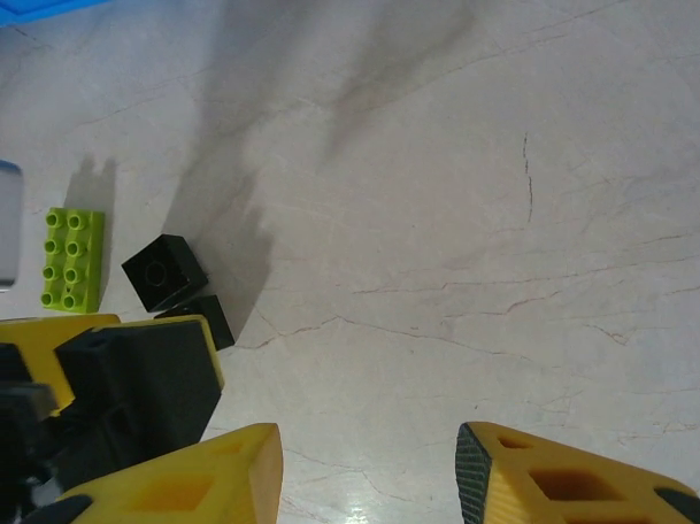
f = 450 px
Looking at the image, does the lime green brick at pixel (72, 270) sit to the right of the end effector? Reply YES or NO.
NO
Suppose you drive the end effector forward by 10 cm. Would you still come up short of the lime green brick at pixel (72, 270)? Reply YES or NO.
YES
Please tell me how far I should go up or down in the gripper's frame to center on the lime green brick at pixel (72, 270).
4.2 cm down
